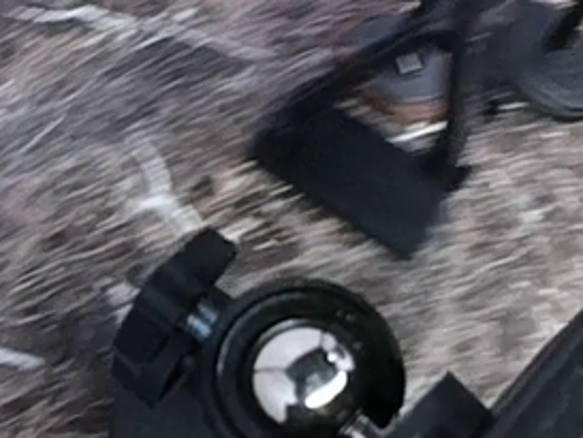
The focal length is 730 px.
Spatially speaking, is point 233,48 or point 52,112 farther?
point 233,48

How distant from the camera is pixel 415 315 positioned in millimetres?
410

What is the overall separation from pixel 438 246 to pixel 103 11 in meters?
0.258

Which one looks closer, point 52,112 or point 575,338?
point 575,338

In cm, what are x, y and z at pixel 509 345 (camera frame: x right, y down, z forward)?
(12.9, 7.4, 41.8)

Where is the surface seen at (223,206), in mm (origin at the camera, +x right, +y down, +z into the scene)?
(-38, -7, 410)

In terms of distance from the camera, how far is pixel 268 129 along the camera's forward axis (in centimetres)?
43.4

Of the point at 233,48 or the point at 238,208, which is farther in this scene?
the point at 233,48

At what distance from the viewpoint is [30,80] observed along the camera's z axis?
0.414 m

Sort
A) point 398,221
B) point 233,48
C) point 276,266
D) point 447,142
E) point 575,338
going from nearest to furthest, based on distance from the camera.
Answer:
1. point 575,338
2. point 447,142
3. point 276,266
4. point 398,221
5. point 233,48

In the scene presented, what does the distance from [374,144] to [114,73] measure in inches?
6.50

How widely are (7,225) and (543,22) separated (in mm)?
414

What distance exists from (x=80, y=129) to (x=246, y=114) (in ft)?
0.330

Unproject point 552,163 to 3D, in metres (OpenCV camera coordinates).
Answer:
(0.182, -0.040, 0.492)

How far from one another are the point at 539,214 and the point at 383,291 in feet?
0.437

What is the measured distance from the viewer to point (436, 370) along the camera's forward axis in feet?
1.307

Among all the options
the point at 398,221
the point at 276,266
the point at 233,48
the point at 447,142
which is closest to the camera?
the point at 447,142

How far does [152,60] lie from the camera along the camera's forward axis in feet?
1.452

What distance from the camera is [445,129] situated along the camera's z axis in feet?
1.066

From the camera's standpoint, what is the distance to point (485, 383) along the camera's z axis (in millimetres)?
402

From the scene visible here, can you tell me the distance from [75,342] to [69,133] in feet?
0.405

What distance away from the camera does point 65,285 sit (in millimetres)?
366

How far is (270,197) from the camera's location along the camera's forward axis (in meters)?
0.420
